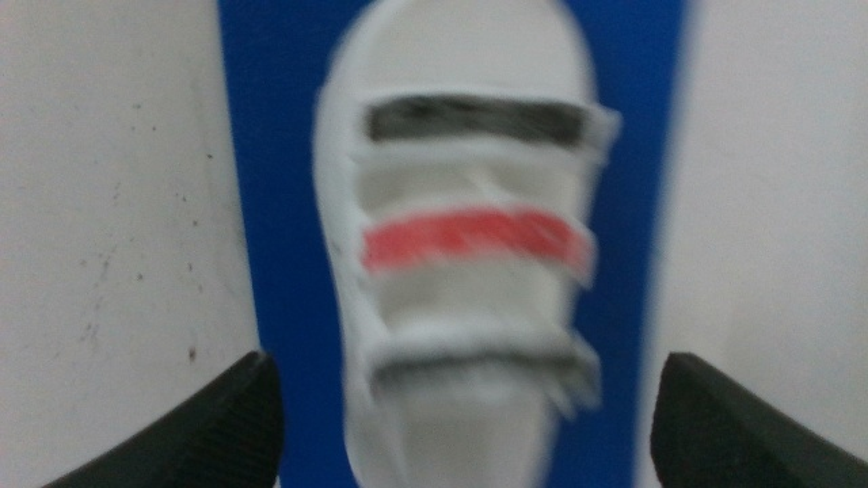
Q: Work out how much the end effector should move sideways and vertically to point at the shoe at column 468, row 178. Answer in inches.
A: 0.1 to the right, 1.5 up
